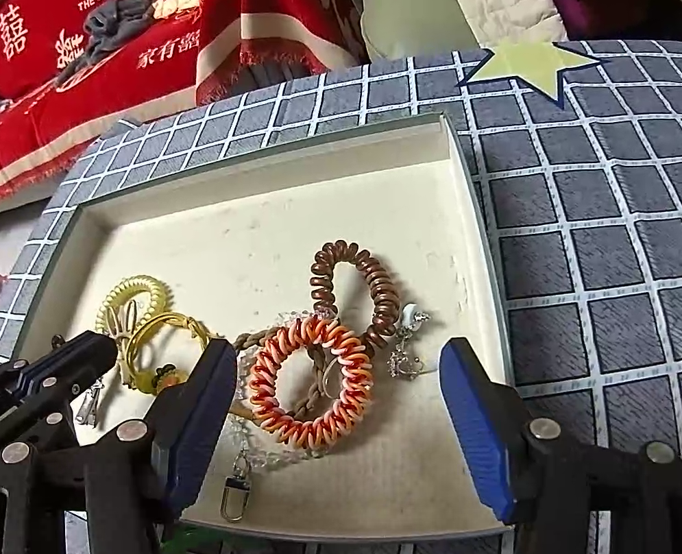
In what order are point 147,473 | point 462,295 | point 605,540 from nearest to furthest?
1. point 147,473
2. point 605,540
3. point 462,295

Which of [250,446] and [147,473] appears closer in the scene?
[147,473]

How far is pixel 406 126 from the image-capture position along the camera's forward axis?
23.2cm

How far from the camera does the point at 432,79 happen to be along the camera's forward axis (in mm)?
303

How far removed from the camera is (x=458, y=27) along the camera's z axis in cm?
46.6

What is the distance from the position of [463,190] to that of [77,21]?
5.957ft

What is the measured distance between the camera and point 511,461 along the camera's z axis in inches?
2.75

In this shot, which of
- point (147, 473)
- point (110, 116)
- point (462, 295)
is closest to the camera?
point (147, 473)

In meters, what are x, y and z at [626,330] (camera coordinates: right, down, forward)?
(0.130, 0.027, 0.160)

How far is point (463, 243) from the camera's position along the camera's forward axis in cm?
21.1

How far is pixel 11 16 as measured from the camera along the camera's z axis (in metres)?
1.212

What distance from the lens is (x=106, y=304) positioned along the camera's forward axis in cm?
25.1

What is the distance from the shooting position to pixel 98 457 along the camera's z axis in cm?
6.5

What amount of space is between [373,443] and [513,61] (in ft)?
0.978

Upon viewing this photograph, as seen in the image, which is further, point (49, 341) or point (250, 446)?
point (49, 341)

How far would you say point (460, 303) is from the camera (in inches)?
7.69

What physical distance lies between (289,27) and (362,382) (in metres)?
0.792

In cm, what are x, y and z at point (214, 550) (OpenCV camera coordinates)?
(-5.7, 12.7, 15.8)

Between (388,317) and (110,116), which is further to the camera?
(110,116)

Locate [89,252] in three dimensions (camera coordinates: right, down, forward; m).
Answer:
(-0.205, -0.016, 0.300)

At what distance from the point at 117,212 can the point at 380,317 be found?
0.780 ft

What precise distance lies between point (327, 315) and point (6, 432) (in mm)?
146

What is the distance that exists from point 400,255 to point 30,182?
153.8cm
